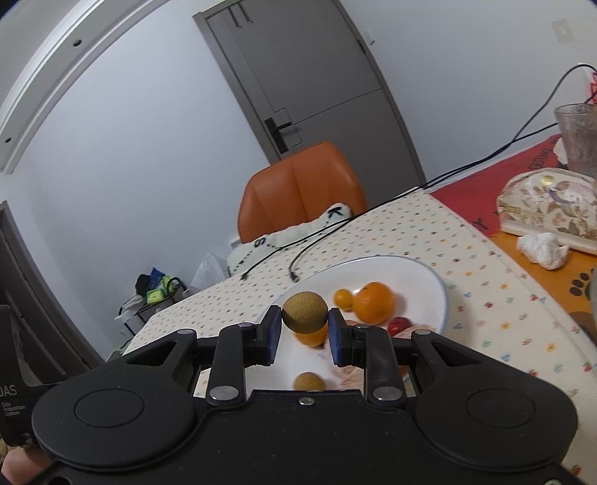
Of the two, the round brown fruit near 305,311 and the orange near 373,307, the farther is the orange.
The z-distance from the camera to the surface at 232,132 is 5.2 feet.
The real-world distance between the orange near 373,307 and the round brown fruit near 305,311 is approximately 0.4 feet.
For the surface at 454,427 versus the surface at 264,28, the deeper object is the surface at 264,28.
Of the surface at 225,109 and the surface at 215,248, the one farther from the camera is the surface at 215,248.
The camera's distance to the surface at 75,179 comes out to 5.3 feet.
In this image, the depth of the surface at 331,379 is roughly 0.7 feet.
